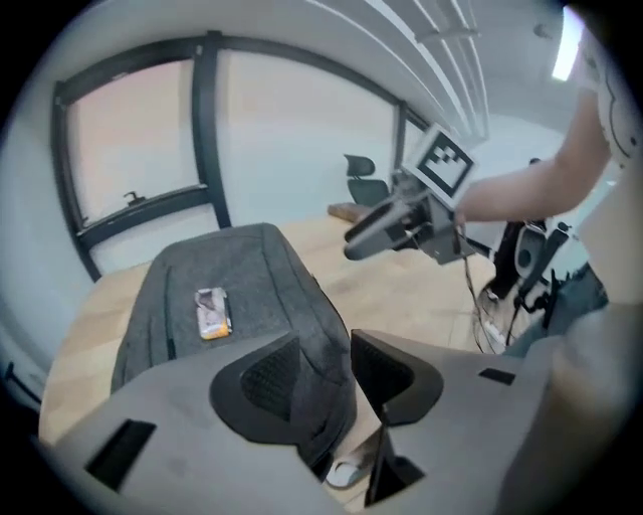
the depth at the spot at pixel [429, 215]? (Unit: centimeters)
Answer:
14.1
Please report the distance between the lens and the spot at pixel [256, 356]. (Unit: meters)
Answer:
0.066
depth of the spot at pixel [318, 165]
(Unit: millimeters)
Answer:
959
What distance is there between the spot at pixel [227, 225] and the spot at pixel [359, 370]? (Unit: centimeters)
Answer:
88.5
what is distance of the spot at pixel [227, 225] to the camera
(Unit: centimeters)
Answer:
73.8
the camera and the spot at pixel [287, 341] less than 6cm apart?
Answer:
No
